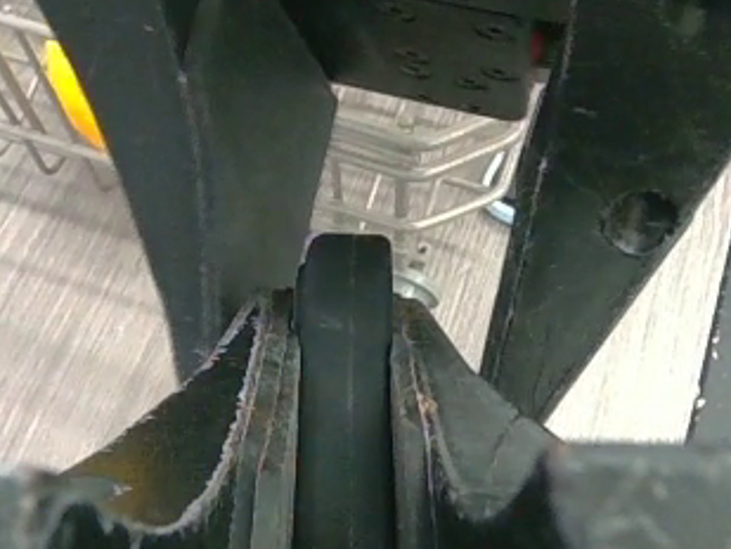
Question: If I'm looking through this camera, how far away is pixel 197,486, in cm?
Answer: 7.4cm

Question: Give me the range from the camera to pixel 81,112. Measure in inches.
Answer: 14.9in

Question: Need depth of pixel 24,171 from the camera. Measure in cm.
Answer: 46.9cm

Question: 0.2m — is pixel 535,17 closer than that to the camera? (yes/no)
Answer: yes

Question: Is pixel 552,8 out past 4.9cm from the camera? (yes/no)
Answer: yes

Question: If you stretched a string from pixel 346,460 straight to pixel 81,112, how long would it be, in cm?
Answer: 30.6cm

